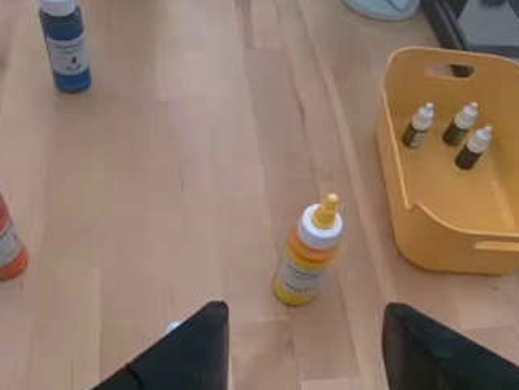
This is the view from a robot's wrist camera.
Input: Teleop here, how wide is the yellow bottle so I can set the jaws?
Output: ~30 mm
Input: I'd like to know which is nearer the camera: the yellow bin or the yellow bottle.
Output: the yellow bottle
